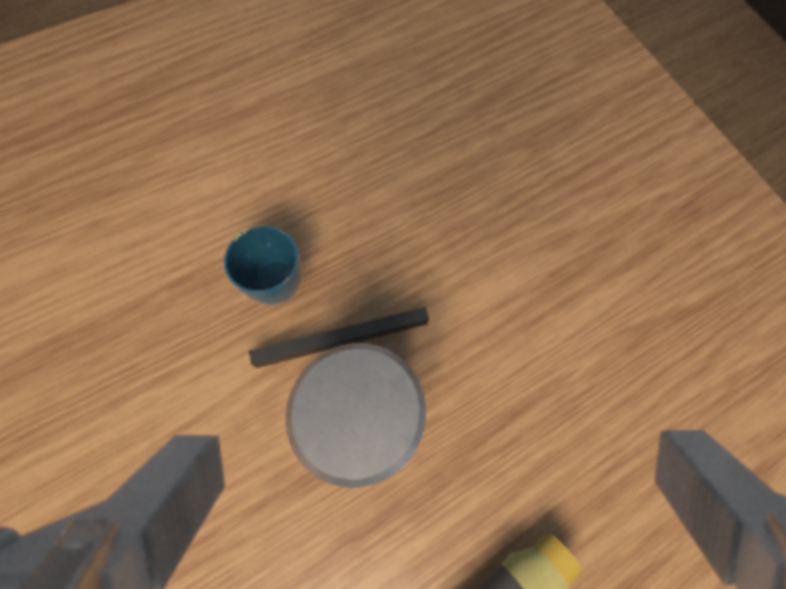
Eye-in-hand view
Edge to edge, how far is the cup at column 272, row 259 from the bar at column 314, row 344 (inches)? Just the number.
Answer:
1.1
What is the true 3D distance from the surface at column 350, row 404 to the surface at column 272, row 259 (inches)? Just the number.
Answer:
6.9
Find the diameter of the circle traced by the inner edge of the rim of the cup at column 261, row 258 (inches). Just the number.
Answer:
1.8
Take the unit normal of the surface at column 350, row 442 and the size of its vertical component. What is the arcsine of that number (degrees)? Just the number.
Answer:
90
